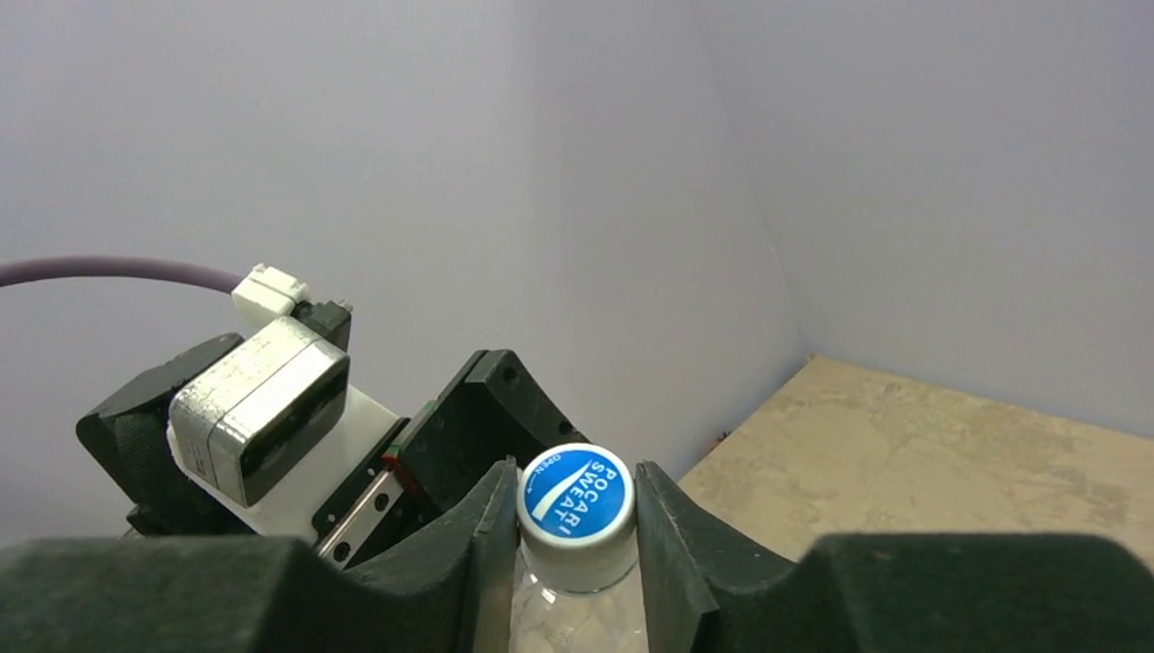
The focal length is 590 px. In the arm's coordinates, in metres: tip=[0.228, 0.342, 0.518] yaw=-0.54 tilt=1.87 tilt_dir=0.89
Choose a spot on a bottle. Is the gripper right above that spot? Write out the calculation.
Bottle: at (583, 543)
Spot straight below the gripper: below the picture
Error right in the picture ≈ 0.001 m
Error up in the picture ≈ -0.024 m (measured in the arm's xy plane; from this camera angle, the point appears above the landing spot)
Picture right, in the arm's axes = (cos(yaw), sin(yaw)) = (cos(-0.54), sin(-0.54)) = (0.858, -0.514)
Picture up, in the arm's axes = (-sin(yaw), cos(yaw)) = (0.514, 0.858)
Move = error right × picture right + error up × picture up = 0.001 × (0.858, -0.514) + (-0.024) × (0.514, 0.858) = (-0.011, -0.021) m
New position = tip + move = (0.228, 0.342) + (-0.011, -0.021) = (0.217, 0.321) m
Length of the move = √((-0.011)² + (-0.021)²) = 0.024 m
Lined up (within 0.02 m)? 0.024 ≥ 0.02, so no
